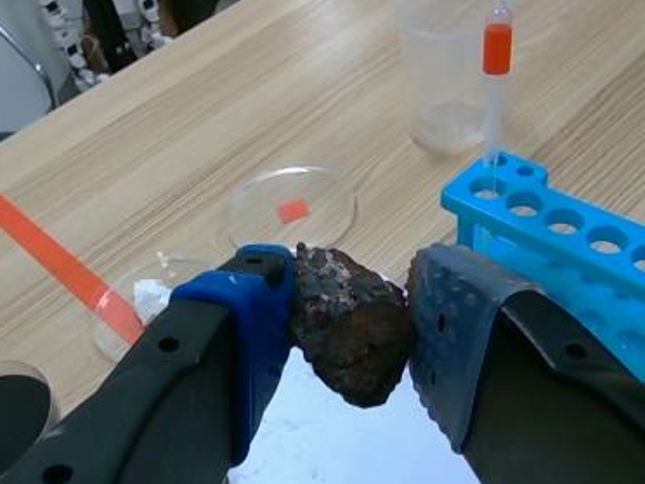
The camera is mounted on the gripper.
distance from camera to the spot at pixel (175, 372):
9.3 centimeters.
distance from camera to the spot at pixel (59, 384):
40.2 centimeters.
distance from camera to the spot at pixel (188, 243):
47.9 centimeters.
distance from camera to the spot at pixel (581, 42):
59.4 centimeters.
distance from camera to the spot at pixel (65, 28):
196.5 centimeters.
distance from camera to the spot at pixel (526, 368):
10.2 centimeters.
